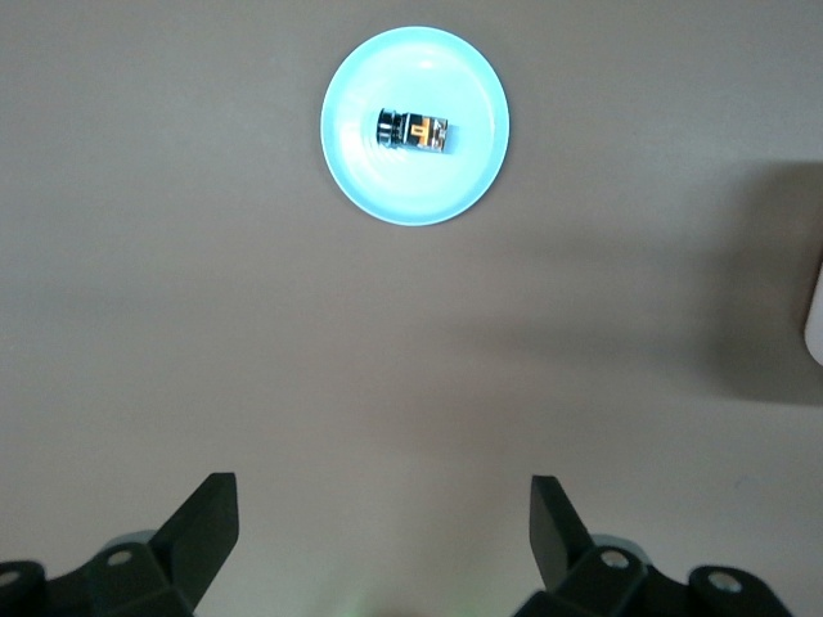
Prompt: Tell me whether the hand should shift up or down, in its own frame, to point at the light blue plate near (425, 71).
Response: It's up in the gripper's frame.

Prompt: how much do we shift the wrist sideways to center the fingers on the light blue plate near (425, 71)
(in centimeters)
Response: Approximately 1.9 centimeters right.

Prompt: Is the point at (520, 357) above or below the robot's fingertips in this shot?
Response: The point at (520, 357) appears above the robot's fingertips in the shot.

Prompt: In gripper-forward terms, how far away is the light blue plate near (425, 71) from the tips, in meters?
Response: 0.345 meters forward.

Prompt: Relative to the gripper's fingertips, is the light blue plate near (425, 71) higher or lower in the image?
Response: The light blue plate near (425, 71) is higher in the image.

